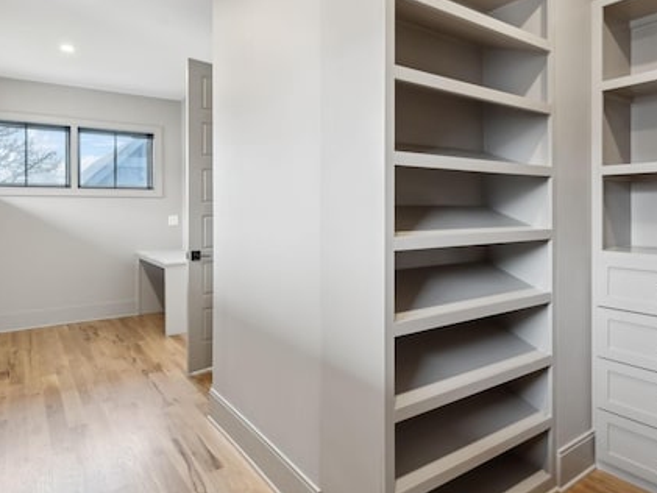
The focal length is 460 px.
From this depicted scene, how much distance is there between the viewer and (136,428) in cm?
249

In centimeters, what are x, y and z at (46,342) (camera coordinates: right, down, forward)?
(-255, 87, 411)

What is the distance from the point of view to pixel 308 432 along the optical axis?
70.0 inches

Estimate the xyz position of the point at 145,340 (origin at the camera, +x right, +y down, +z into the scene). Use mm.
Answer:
(-1669, 862, 4177)

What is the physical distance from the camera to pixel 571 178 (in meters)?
2.03

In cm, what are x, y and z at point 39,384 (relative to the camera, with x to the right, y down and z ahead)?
(-198, 95, 312)

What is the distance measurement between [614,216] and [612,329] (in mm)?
544

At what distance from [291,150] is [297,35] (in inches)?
17.4

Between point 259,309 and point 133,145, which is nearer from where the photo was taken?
point 259,309

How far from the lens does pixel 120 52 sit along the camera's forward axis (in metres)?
3.74

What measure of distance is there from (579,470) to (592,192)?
1249 mm

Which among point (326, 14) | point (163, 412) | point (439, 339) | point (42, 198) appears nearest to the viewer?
point (326, 14)

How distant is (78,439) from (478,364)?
204cm

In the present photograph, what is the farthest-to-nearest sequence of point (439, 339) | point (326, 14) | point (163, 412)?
point (163, 412)
point (439, 339)
point (326, 14)

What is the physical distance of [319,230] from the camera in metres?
1.70

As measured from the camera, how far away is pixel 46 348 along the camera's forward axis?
12.9ft

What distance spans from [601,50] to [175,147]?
446 cm

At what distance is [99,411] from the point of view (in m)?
2.70

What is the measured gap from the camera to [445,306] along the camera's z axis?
1640 mm

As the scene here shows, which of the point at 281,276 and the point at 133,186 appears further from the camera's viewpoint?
the point at 133,186

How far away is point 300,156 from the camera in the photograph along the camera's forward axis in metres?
1.81

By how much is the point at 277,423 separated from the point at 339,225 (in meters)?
0.97

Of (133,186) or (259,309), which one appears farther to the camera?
(133,186)
